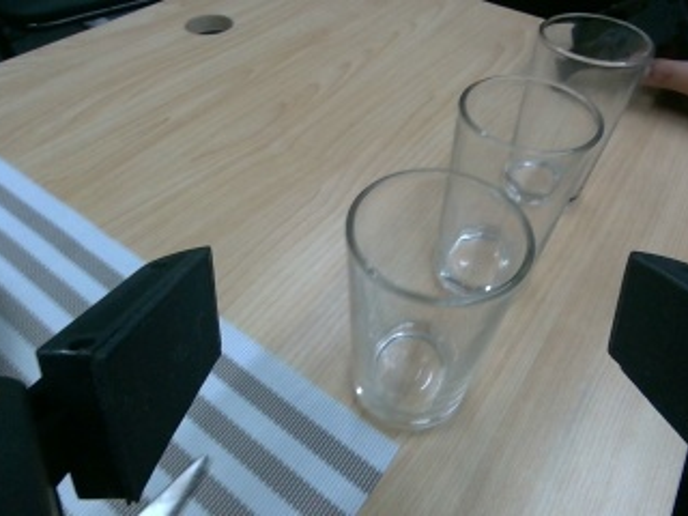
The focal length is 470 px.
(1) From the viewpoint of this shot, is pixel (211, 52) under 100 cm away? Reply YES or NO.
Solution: YES
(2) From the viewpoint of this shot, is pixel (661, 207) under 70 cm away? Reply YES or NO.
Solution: YES
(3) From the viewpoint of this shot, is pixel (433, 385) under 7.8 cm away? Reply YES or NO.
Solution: NO
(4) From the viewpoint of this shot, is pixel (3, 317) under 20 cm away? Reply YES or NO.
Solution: NO
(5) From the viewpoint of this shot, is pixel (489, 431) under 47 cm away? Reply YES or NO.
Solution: YES
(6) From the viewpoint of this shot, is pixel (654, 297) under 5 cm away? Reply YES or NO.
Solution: NO
